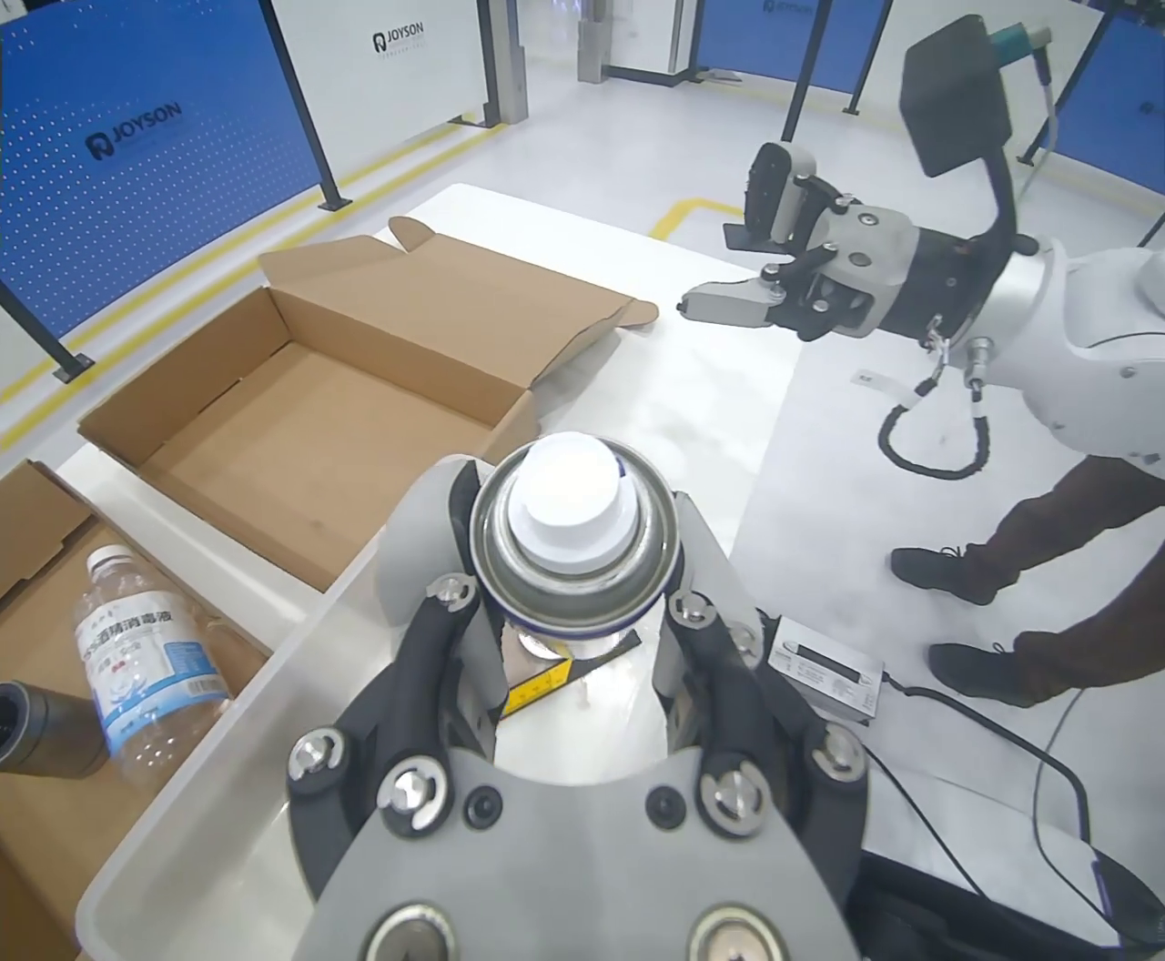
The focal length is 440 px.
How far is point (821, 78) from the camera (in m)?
3.262
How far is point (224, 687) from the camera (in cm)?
26.2
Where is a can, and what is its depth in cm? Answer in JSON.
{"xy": [576, 521], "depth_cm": 8.5}
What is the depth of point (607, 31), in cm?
337.1
